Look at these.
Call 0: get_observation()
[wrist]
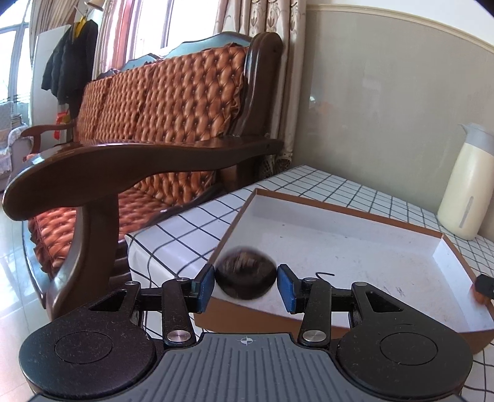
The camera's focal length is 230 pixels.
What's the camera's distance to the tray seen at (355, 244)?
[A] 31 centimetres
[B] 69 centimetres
A
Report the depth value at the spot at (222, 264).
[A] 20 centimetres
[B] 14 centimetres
B
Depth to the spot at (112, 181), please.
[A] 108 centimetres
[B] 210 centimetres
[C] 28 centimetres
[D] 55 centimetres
C
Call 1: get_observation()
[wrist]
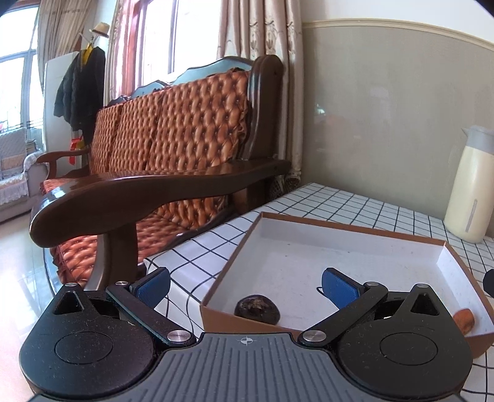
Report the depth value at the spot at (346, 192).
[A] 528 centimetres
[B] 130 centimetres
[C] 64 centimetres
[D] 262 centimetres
C
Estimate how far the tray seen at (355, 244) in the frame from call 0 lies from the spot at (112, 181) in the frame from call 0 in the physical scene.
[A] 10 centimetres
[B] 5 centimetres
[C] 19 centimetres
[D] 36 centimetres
D
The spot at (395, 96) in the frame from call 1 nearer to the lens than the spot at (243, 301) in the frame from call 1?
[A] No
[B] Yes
A
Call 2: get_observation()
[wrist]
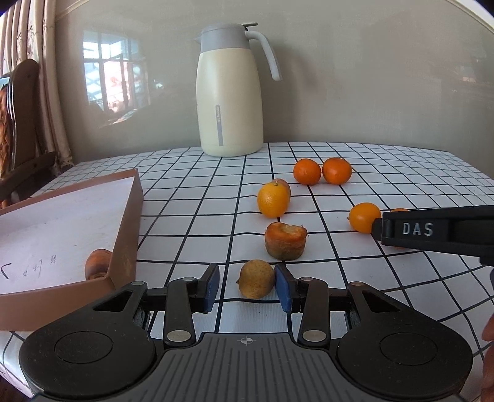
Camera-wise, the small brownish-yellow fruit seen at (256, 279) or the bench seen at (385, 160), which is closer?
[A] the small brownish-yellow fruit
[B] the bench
A
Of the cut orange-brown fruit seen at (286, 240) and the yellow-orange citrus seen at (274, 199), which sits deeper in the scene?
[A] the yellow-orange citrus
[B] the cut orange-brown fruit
A
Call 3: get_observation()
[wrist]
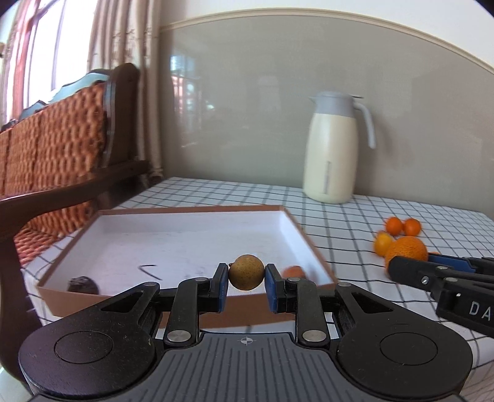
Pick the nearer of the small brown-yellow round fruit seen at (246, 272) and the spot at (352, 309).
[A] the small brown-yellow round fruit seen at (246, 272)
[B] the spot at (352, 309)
B
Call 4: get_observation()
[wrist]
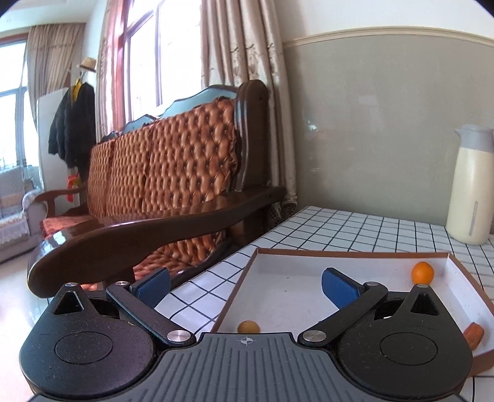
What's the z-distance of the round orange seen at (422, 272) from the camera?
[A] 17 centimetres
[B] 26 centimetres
B
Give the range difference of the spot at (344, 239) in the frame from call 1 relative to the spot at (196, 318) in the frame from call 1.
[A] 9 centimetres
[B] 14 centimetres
A
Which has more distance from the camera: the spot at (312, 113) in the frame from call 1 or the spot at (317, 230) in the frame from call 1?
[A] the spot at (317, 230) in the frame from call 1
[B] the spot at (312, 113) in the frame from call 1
B
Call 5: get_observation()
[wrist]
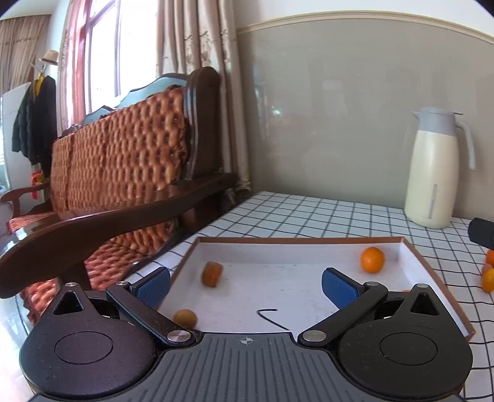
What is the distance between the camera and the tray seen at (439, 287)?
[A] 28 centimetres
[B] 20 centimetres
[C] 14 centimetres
B
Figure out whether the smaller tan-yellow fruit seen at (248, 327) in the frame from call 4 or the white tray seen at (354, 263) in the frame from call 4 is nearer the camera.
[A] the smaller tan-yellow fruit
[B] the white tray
A
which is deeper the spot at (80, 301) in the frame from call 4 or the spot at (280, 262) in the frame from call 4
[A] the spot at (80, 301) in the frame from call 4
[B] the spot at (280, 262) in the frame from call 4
B
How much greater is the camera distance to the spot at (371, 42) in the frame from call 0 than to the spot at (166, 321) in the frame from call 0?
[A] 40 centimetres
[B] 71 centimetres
A
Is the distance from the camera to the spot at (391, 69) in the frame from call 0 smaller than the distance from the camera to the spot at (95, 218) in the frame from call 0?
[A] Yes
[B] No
B
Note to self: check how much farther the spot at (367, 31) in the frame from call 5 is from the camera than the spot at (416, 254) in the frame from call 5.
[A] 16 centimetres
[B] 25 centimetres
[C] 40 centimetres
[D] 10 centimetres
A
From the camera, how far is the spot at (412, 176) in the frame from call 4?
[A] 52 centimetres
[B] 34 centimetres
A
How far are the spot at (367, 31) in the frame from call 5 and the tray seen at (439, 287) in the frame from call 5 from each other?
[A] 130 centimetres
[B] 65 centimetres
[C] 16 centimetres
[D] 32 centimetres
B
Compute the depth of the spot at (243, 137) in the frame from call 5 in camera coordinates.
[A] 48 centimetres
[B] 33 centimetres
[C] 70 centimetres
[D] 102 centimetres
C
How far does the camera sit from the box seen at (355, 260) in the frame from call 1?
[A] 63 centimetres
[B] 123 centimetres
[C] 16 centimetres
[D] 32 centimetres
D
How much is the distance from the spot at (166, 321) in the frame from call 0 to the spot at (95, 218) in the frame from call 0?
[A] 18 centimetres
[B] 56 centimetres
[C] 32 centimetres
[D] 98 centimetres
C
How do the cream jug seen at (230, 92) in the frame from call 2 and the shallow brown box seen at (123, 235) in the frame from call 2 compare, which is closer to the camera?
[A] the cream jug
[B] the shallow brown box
B
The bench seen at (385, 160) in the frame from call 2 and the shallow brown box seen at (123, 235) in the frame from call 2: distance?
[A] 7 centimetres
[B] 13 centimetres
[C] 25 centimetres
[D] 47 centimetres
D
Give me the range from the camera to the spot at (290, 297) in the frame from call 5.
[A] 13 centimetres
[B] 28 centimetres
B
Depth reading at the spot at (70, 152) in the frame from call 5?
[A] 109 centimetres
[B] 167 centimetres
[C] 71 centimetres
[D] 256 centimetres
A
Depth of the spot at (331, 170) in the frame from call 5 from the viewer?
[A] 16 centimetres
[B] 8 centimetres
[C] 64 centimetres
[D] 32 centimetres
C
